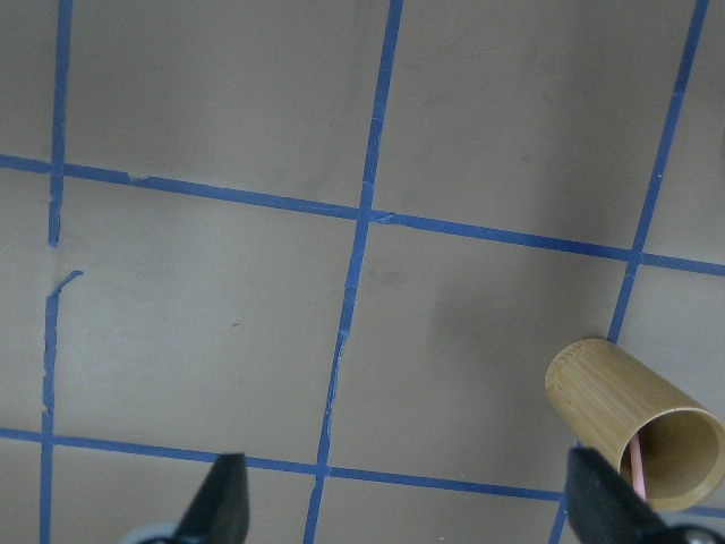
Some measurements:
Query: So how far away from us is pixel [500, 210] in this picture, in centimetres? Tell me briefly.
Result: Along the camera's viewing axis, pixel [500, 210] is 43.8 cm out.
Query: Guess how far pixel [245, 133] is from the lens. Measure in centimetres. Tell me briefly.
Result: The picture puts pixel [245, 133] at a depth of 41.4 cm.
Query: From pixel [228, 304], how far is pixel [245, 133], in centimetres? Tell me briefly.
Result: From pixel [228, 304] to pixel [245, 133] it is 14.2 cm.
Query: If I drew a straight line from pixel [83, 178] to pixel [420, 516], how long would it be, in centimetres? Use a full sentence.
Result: The actual distance between pixel [83, 178] and pixel [420, 516] is close to 42.1 cm.
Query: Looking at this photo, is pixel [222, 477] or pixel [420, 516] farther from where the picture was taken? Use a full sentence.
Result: Comparing how far pixel [222, 477] and pixel [420, 516] are from the camera, the farther is pixel [420, 516].
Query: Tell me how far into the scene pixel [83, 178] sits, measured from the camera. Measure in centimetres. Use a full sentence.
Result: The estimated depth of pixel [83, 178] from the camera is 41.6 cm.
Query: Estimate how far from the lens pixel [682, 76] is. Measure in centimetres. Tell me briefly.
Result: In camera coordinates, pixel [682, 76] has a depth of 42.0 cm.
